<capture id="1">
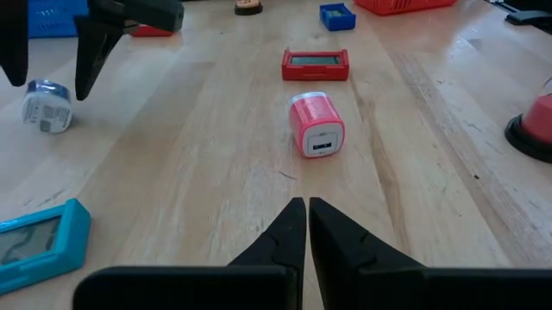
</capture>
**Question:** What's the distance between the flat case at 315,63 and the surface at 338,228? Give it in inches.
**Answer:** 8.5 inches.

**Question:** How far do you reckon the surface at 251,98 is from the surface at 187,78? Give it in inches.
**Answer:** 3.3 inches.

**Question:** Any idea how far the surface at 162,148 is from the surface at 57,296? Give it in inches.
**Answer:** 4.1 inches.

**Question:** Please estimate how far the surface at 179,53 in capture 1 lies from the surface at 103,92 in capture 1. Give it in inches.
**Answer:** 4.0 inches.

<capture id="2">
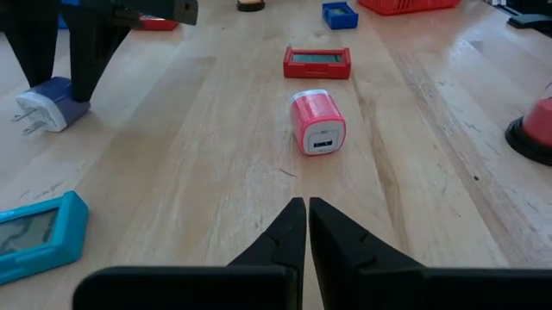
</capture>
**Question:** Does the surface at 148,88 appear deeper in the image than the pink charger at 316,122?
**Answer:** Yep.

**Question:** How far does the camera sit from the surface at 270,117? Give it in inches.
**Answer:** 8.6 inches.

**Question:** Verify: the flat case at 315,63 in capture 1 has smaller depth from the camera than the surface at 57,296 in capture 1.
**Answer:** Nope.

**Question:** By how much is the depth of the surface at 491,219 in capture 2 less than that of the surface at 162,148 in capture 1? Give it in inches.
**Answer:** 2.3 inches.

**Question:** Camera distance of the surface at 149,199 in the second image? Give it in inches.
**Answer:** 6.4 inches.

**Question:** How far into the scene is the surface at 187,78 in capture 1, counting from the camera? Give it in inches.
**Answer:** 11.2 inches.

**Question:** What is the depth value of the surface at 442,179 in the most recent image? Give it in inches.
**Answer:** 6.5 inches.

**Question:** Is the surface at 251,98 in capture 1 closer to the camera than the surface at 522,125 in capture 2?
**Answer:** Nope.

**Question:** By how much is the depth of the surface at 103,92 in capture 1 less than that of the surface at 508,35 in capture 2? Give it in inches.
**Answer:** 1.9 inches.

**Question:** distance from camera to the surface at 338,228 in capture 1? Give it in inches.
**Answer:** 3.0 inches.

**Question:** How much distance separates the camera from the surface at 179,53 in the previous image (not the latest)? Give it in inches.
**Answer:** 13.2 inches.

